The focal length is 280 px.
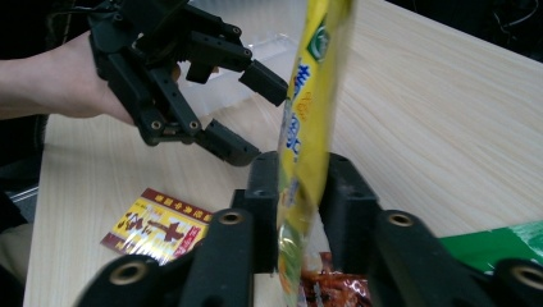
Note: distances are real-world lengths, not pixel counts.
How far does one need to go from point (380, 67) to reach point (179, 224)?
1.070ft

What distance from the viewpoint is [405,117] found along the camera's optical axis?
0.311 m

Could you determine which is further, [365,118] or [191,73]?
[365,118]

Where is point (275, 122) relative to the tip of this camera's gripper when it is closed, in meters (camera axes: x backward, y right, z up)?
(-0.218, -0.003, 0.047)

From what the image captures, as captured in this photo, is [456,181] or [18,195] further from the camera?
[18,195]

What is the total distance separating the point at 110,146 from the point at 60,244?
4.93 inches

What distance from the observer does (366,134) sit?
30.0 centimetres

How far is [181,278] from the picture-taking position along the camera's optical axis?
6.5 centimetres

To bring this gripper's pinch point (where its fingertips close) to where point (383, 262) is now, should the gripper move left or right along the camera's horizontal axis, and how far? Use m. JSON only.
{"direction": "right", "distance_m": 0.019}

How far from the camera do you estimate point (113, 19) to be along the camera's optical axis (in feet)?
0.532

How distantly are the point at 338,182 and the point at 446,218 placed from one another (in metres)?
0.195

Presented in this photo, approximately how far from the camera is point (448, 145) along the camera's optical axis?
27.7 centimetres

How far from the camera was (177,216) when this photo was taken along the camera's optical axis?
0.761 ft

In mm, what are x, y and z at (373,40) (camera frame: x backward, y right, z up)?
(-430, 159, 178)

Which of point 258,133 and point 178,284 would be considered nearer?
point 178,284

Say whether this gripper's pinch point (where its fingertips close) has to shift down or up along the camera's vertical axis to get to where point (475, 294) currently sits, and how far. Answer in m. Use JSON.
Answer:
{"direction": "down", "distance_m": 0.016}

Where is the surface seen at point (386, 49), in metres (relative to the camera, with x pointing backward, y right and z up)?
(-0.409, 0.171, 0.156)

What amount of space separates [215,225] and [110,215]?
0.250 m

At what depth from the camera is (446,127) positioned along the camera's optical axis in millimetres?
294

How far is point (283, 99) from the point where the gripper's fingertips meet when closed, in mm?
136

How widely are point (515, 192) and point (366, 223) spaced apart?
9.49 inches

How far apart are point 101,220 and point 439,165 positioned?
328 mm

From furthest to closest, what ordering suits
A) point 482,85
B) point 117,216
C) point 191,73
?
1. point 482,85
2. point 117,216
3. point 191,73

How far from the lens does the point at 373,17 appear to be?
482 millimetres

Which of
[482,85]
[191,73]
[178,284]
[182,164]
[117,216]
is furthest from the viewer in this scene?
[482,85]

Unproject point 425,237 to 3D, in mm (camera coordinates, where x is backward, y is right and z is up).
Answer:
(-64, 36, -19)

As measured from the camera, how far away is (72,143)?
1.150ft
